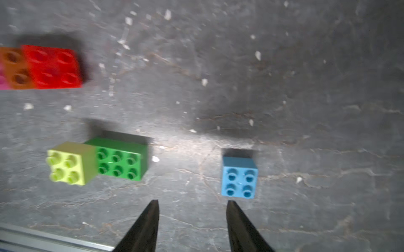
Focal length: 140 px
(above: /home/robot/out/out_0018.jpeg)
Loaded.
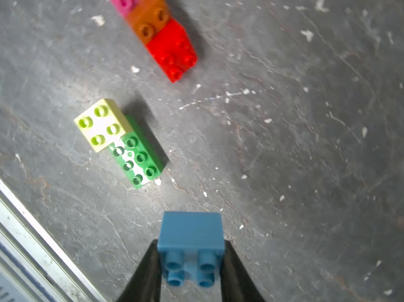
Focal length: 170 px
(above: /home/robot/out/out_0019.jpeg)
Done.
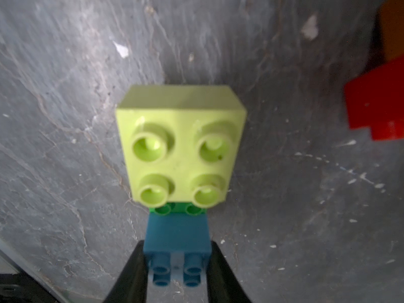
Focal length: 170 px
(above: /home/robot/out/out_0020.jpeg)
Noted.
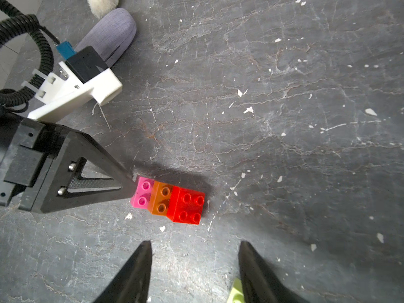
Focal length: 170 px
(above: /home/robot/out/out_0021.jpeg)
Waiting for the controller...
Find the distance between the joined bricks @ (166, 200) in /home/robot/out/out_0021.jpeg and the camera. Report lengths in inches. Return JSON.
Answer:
{"value_in": 6.7}
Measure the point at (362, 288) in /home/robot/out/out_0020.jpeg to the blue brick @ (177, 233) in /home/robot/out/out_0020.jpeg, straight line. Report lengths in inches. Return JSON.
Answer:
{"value_in": 11.3}
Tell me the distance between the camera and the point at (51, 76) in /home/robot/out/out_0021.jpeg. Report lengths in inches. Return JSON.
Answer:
{"value_in": 6.3}
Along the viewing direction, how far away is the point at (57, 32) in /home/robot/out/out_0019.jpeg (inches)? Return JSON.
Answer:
{"value_in": 6.2}
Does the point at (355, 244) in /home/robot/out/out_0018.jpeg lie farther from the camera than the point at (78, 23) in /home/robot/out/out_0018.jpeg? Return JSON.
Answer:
{"value": true}
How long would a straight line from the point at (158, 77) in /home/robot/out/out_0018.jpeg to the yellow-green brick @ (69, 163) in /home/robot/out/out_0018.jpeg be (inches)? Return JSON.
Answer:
{"value_in": 4.4}
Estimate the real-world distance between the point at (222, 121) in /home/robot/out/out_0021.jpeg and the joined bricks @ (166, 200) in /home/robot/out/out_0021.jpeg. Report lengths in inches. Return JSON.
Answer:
{"value_in": 4.3}
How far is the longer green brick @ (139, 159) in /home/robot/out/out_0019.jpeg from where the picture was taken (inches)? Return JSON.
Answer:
{"value_in": 6.4}
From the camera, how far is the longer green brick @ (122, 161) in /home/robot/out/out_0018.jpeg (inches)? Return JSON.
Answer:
{"value_in": 5.8}
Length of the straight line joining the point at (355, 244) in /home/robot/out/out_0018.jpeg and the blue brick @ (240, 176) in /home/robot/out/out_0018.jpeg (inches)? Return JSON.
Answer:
{"value_in": 6.7}
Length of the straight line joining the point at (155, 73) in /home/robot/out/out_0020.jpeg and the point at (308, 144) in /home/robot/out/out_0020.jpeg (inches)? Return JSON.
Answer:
{"value_in": 3.4}
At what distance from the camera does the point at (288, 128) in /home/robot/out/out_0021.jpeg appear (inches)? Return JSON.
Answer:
{"value_in": 7.3}
